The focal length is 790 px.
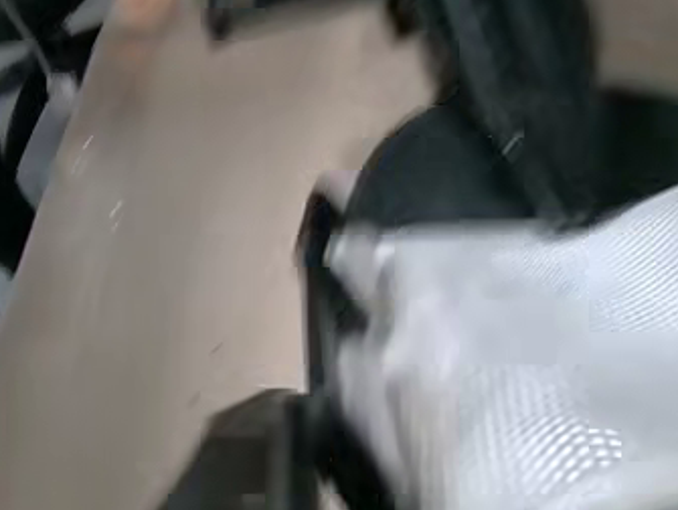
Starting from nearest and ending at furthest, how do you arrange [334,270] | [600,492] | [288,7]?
[600,492] < [334,270] < [288,7]

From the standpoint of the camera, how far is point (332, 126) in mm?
201

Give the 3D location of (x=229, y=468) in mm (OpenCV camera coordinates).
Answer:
(-10, 19, 67)

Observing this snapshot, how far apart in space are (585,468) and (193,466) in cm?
3.4

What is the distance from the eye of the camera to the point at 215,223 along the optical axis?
188 millimetres

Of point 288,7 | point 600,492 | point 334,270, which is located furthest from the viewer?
point 288,7

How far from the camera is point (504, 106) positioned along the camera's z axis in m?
0.138

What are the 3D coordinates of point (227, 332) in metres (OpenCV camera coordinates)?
(-0.024, 0.017, 0.165)

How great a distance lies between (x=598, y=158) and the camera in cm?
13.6

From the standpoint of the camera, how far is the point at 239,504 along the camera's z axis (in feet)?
0.201

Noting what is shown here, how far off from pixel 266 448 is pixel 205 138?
0.152m

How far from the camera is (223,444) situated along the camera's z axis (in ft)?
0.233

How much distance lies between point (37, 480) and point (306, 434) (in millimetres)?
100

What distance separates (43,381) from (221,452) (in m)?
0.113

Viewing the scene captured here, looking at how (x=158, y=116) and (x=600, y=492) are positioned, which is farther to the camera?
(x=158, y=116)

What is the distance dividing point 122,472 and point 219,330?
35 mm

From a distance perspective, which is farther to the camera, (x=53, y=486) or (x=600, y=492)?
(x=53, y=486)

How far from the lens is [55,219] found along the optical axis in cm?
20.4

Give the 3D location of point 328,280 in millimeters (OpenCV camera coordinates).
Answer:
(-2, 4, 125)

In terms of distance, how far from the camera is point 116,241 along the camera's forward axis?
7.58 inches

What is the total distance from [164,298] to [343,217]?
0.173ft

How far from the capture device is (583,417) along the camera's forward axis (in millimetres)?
67
